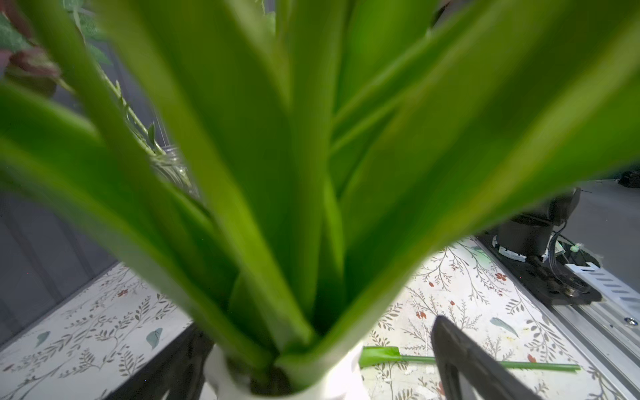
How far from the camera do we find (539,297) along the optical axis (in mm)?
293

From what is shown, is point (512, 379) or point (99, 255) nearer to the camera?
point (512, 379)

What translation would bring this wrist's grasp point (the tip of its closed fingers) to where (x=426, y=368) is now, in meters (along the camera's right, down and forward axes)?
(0.111, 0.113, 0.137)

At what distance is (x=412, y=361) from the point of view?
238 mm

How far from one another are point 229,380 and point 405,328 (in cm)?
27.0

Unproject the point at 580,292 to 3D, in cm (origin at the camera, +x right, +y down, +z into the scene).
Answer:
(33.2, 11.0, 28.5)

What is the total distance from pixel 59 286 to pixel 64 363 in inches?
7.53

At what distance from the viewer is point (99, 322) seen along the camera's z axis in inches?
12.77

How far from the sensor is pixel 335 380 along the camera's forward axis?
0.221ft

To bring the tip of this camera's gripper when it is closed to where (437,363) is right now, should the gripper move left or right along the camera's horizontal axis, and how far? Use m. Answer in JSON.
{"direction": "right", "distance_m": 0.047}

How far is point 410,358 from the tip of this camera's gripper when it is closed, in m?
0.202

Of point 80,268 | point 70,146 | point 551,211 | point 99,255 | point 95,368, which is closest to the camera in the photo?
point 70,146

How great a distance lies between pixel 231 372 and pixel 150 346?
0.323 metres

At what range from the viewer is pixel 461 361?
0.075 meters

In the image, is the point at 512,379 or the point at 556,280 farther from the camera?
the point at 556,280

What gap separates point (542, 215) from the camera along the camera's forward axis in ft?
1.017

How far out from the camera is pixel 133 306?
0.345m

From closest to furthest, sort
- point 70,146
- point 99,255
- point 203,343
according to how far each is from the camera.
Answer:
point 70,146, point 203,343, point 99,255

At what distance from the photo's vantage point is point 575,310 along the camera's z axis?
0.905ft

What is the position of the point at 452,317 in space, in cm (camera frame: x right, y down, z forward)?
(16.7, 13.8, 28.2)

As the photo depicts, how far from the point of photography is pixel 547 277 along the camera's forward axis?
1.005 feet

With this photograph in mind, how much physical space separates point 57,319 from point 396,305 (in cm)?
49.9

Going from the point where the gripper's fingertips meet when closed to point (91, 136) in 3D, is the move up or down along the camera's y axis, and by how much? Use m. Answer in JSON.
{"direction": "up", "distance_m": 0.060}

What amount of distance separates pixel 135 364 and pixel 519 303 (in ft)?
1.575

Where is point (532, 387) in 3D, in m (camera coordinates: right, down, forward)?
(0.199, 0.164, 0.209)

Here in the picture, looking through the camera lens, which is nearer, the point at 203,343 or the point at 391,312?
the point at 203,343

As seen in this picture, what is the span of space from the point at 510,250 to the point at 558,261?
61mm
